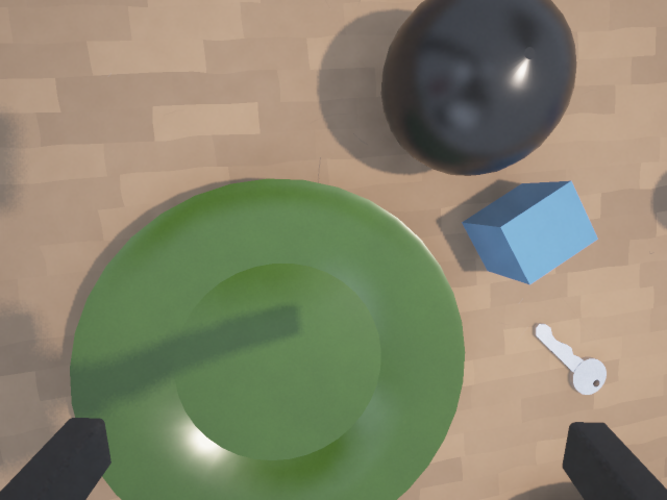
the key located at (576,366) z-depth: 21cm
the plate located at (270,350) depth value: 18cm
the block located at (530,230) camera range: 17cm
closer: the surface at (238,470) or the ball located at (477,81): The ball located at (477,81)
the surface at (241,229) depth value: 17cm
the surface at (501,405) minus the surface at (173,290) depth: 4cm
the surface at (141,454) z distance from camera: 17cm
the surface at (635,295) camera depth: 22cm
